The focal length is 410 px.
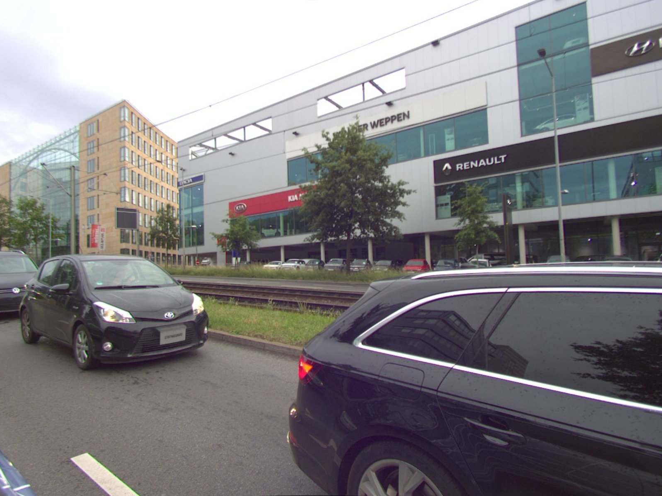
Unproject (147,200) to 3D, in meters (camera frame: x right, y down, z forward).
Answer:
(-35.40, -8.90, 78.40)

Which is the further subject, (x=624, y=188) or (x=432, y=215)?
(x=432, y=215)

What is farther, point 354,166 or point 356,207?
point 354,166

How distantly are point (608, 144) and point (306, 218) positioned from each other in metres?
21.5

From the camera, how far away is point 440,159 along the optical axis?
3667cm

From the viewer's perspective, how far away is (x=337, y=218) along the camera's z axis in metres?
32.1

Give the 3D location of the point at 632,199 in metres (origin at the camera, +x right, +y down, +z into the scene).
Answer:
(20.17, -3.15, 28.47)

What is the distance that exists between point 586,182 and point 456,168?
9411 mm

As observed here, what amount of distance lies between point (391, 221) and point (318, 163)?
791 cm

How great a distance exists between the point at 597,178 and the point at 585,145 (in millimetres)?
2437

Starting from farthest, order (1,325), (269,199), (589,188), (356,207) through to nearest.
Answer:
(269,199), (589,188), (356,207), (1,325)

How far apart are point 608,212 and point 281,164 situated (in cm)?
3201

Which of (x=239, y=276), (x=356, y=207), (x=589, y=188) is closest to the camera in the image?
(x=356, y=207)

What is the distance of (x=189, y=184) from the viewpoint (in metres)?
58.8

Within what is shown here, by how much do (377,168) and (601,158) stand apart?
15565 millimetres

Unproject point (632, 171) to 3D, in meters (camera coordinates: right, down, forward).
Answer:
(20.26, -4.99, 28.64)

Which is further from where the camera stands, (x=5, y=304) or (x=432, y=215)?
(x=432, y=215)

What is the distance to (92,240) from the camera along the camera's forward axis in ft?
226

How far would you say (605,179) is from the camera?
2951 centimetres

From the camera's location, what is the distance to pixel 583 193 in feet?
99.1

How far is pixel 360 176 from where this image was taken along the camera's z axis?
32573 mm

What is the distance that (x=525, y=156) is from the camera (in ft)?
106

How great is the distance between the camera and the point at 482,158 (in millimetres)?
34336
